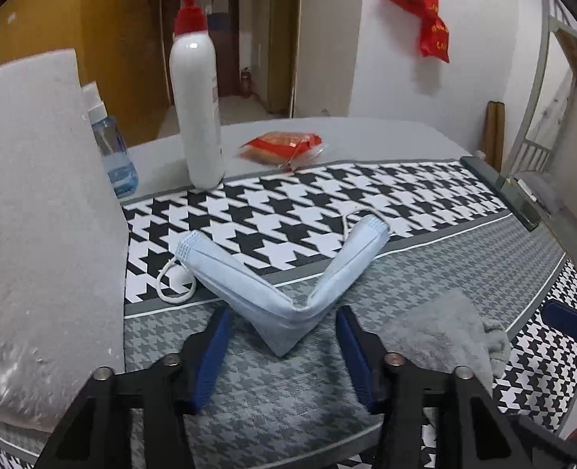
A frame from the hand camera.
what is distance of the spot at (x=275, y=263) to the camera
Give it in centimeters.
17.0
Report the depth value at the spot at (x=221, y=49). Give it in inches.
103.3
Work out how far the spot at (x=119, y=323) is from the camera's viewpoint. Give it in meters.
0.119
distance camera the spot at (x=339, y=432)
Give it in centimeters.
9.3
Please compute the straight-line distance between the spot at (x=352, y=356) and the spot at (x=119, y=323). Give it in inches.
5.2
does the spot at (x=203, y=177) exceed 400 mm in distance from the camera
no
